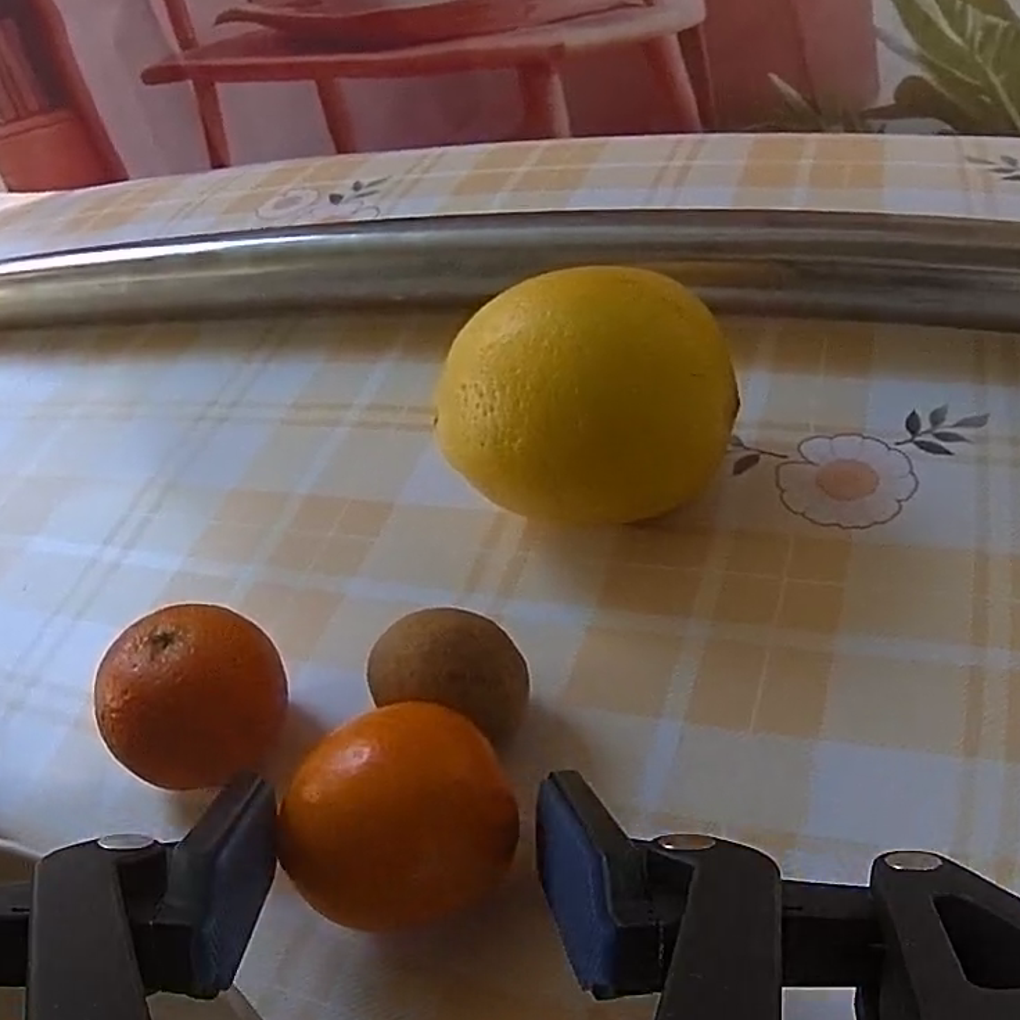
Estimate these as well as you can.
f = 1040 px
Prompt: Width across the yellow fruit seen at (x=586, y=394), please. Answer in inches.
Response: 2.4

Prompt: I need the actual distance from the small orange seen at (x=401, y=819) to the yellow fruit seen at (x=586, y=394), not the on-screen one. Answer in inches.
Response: 3.6

